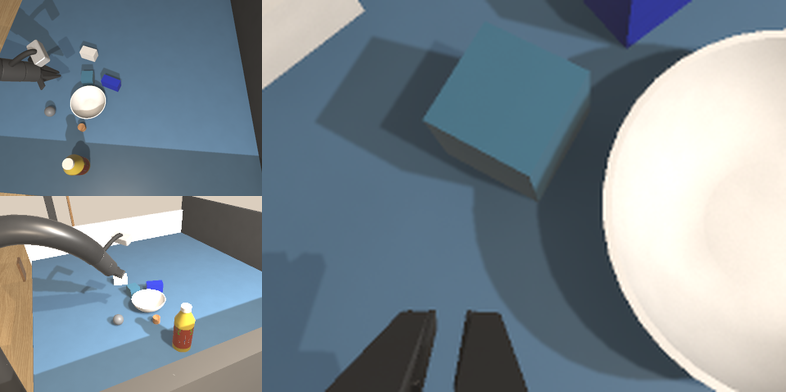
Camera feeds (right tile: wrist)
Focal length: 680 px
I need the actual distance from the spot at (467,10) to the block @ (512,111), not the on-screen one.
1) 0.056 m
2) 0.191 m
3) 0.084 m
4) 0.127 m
3

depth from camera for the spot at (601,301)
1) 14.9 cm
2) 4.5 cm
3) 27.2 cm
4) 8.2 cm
3

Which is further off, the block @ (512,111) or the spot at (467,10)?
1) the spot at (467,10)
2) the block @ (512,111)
1

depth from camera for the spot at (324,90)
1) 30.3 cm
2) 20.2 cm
1

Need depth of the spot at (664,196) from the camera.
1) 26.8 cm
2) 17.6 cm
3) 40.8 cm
1

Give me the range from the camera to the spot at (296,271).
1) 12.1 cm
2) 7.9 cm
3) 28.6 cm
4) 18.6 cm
3

